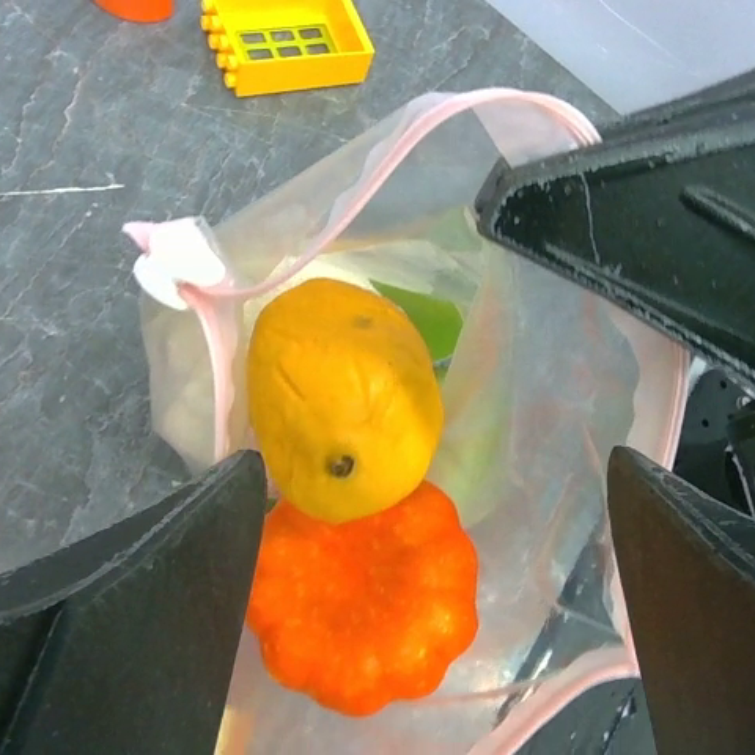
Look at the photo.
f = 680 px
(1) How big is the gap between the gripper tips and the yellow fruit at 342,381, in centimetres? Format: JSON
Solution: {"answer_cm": 3.5}
